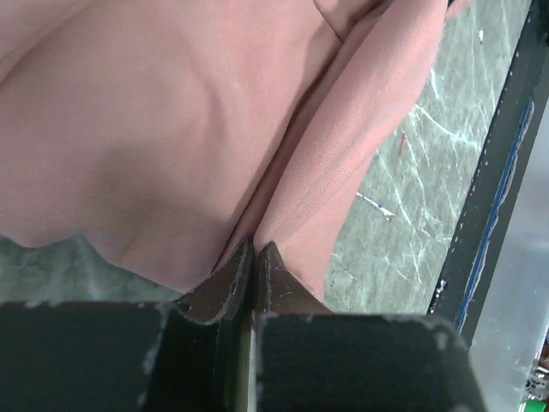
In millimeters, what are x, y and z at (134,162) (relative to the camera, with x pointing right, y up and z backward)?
(-50, 17, -121)

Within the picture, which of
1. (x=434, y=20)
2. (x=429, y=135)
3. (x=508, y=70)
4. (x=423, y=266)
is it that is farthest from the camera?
(x=508, y=70)

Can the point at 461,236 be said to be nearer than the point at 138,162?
No

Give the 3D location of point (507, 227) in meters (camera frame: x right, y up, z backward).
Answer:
(0.275, -0.022, -0.390)

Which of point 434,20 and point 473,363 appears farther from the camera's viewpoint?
point 473,363

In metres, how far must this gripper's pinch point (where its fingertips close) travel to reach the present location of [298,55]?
0.091

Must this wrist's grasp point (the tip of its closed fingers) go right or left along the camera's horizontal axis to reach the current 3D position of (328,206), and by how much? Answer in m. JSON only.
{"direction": "right", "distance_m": 0.033}

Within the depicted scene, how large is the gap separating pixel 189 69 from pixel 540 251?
60.3 cm

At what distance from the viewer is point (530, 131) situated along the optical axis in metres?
0.377

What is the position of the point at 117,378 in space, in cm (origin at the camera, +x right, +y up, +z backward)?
(-1.4, -1.5, -2.9)

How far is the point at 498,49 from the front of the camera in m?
0.304

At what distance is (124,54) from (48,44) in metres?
0.022

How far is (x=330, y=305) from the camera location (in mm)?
219

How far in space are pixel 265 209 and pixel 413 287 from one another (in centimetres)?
19.1

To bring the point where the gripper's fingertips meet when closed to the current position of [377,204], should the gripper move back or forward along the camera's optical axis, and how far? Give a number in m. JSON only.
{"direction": "forward", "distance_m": 0.081}

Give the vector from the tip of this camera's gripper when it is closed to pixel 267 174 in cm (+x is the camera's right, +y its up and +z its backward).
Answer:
(0.3, 3.4, -1.1)

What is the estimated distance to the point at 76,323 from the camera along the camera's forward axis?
1.28 inches

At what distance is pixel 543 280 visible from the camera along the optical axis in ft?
1.845

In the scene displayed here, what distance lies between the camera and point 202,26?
12.5 cm

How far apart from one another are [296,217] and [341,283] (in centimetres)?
9.6

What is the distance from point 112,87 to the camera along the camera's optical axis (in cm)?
11.2

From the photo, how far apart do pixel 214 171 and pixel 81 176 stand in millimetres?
50

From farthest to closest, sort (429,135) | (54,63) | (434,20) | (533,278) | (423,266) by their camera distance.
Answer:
(533,278), (423,266), (429,135), (434,20), (54,63)

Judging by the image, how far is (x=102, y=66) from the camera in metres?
0.109

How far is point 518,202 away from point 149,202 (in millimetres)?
439

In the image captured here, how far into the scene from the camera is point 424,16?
0.146 meters

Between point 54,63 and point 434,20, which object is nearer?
point 54,63
